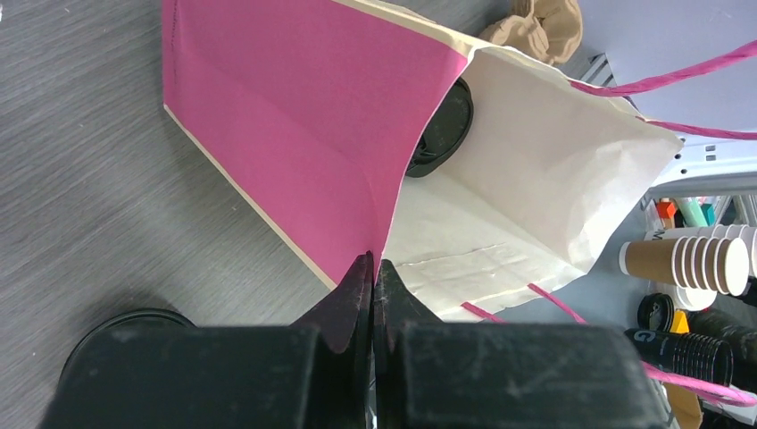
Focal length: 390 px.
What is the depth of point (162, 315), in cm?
28.8
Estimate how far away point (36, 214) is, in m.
0.276
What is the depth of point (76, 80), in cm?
28.8
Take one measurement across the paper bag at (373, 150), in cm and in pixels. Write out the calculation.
True size ≈ 32.9 cm
Edge pixels: (163, 72), (608, 237)
Size in pixels = √((608 - 163)² + (237 - 72)²) = 475 px
